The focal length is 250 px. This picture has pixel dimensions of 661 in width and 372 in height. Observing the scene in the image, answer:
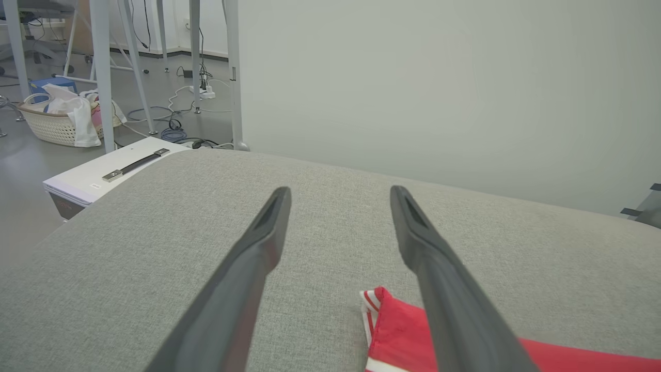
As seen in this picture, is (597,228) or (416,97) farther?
(416,97)

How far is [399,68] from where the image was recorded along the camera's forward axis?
1.903 feet

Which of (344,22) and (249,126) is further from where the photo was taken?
(249,126)

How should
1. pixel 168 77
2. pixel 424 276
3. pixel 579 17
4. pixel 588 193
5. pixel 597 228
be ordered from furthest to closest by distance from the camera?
pixel 168 77 > pixel 588 193 > pixel 579 17 > pixel 597 228 > pixel 424 276

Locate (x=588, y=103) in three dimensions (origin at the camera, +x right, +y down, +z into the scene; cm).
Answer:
(59.7, -17.0, 55.0)

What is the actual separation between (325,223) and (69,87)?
1.600 m

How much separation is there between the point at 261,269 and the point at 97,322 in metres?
0.241

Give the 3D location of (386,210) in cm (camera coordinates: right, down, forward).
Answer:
(8.4, 4.9, 37.5)

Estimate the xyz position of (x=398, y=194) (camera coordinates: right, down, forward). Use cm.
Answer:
(2.7, 0.7, 9.9)

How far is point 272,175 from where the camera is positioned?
0.421 m

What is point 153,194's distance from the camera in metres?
0.352

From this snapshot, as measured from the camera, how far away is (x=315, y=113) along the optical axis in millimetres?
675

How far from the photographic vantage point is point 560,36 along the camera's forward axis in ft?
1.621

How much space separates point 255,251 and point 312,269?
214 millimetres

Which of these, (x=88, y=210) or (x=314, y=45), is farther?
(x=314, y=45)

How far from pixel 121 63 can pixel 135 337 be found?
2794mm

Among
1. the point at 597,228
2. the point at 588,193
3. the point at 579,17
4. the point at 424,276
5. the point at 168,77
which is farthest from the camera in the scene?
the point at 168,77

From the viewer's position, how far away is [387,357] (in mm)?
206

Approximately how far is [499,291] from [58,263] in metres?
0.476

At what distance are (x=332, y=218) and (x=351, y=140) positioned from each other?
395 millimetres

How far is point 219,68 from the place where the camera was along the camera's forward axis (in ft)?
8.751

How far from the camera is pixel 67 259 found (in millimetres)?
251

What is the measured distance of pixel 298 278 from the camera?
0.262m
